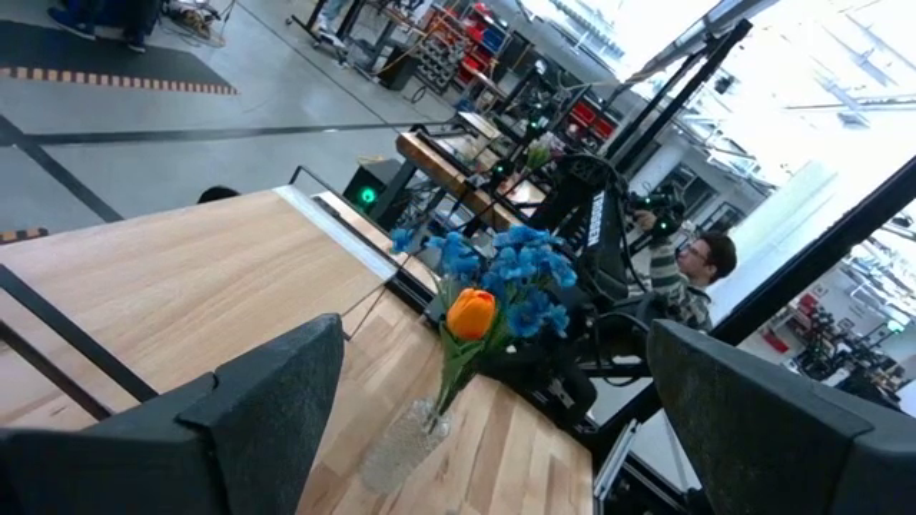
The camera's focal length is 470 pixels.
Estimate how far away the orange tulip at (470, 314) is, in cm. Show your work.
Actual span ≈ 4.4 cm
Opposite edges: (466, 339), (476, 289)
Span in pixels = √((476 - 466)² + (339 - 289)²) = 51 px
Depth = focal length × actual span / span in pixels = 470 × 4.4 / 51 = 40.5 cm
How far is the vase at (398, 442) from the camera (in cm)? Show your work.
Actual span ≈ 5.2 cm
Opposite edges: (386, 431), (419, 462)
Span in pixels = √((419 - 386)² + (462 - 431)²) = 45 px
Depth = focal length × actual span / span in pixels = 470 × 5.2 / 45 = 54.3 cm
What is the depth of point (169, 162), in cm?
230.3
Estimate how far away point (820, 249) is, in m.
0.679
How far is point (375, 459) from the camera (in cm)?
54.1
